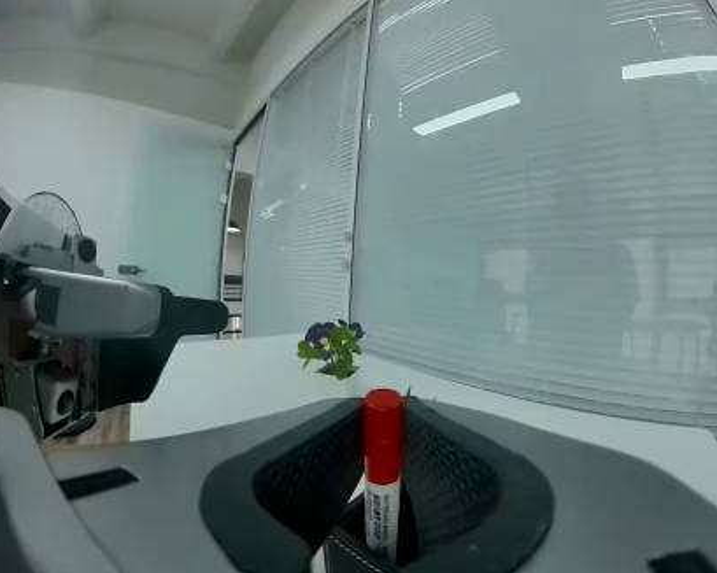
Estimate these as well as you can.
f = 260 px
1. Point (404,91) vs point (472,69), which is nearer the lens?
Point (472,69).
2. Give the pixel coordinates of the red cap.
(383,472)
